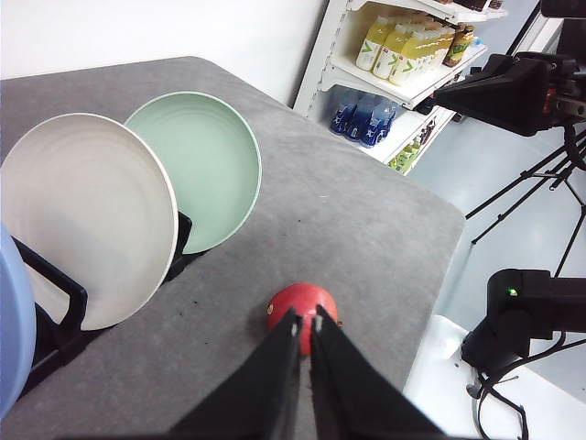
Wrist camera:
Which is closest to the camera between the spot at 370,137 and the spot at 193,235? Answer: spot at 193,235
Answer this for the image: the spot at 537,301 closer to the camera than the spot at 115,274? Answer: No.
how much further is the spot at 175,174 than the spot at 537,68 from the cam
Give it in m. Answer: 0.216
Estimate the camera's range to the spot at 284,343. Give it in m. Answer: 0.101
